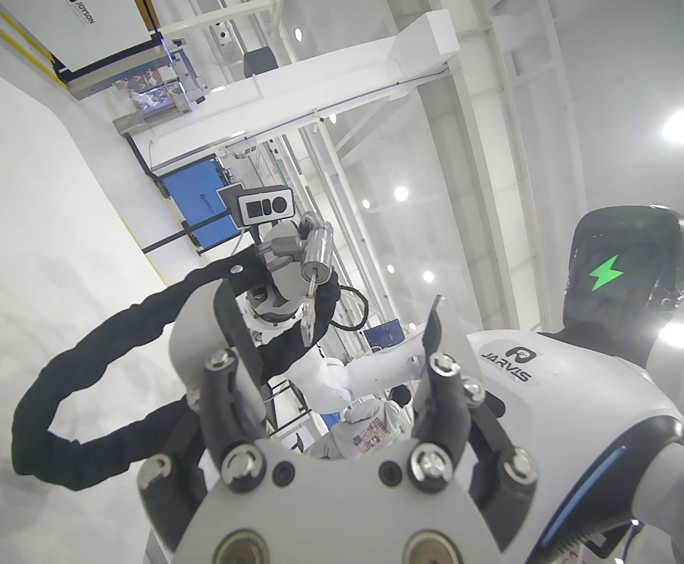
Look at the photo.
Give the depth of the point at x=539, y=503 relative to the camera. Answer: About 0.25 metres.
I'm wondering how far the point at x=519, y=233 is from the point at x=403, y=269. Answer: About 2.40 metres.
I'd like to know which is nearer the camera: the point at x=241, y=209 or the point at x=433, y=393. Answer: The point at x=433, y=393.
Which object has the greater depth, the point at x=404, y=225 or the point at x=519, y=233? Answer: The point at x=404, y=225.
